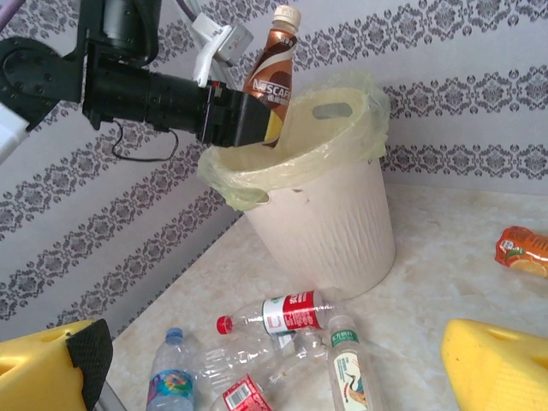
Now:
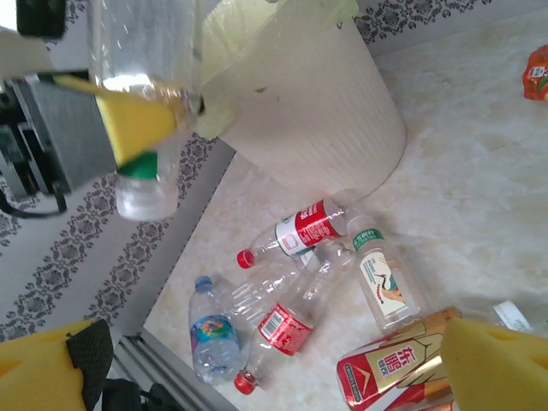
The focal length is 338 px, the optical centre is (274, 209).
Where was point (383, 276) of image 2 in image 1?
[352, 377]
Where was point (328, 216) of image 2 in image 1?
[315, 307]
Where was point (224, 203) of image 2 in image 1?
[214, 263]
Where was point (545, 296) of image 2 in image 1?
out of view
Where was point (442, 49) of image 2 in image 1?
[437, 196]
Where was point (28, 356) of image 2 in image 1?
on the gripper
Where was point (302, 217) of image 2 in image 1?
[291, 301]
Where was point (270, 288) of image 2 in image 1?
[243, 360]
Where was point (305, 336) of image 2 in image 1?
out of view
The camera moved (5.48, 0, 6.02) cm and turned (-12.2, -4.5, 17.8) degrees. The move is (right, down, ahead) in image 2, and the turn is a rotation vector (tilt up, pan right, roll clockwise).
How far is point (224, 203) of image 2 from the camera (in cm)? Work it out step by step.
Same point in image 1: (214, 263)
Lens distortion: small
Without the rotation = (214, 263) rotated by (12.2, 4.5, -17.8) degrees = (249, 203)
Disparity in x = 249 - 224 = 25 px
Pixels from centre = 249 - 274 = -25 px
Depth = (focal length * move right - pixels from centre * move ahead) / disparity = (338 * 5.48 - (-25) * 6.02) / 25 = (1852.24 - (-150.5)) / 25 = 2002.74 / 25 = 80.1 cm
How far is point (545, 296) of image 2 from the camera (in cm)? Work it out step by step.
Same point in image 1: out of view, so can't triangulate
Depth ~ 32.4 cm
